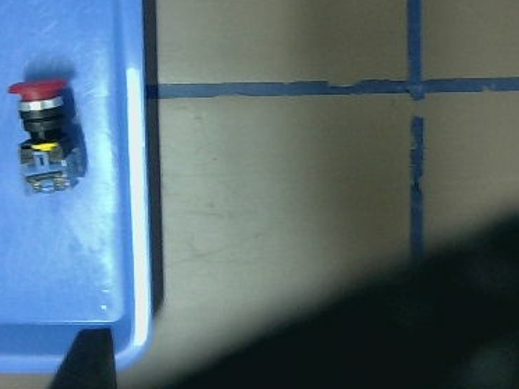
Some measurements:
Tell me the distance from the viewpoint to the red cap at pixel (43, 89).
Looks like 43.7 cm.
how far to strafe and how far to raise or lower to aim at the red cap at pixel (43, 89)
Slide 15.8 cm to the left and 3.7 cm up.
